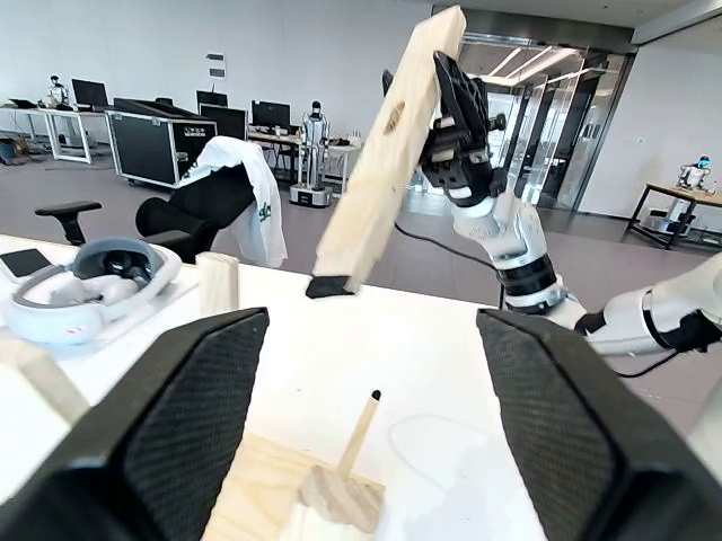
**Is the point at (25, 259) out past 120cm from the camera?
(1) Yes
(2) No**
(2) No

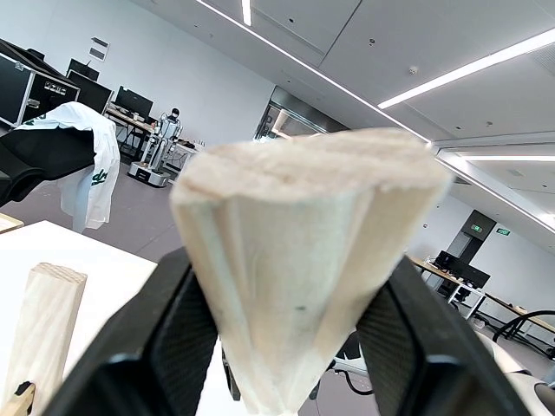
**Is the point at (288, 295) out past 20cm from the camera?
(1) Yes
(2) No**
(2) No

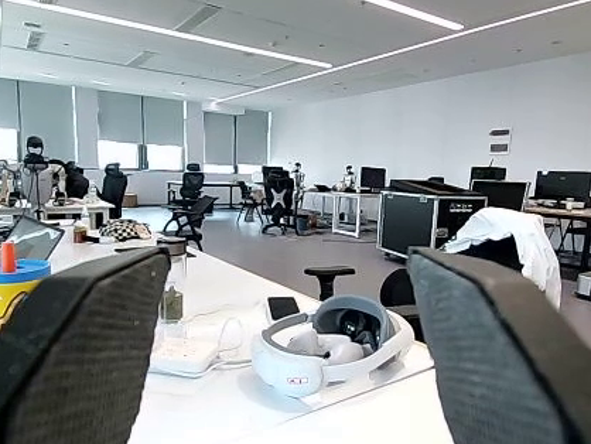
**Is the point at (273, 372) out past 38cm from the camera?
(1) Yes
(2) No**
(1) Yes

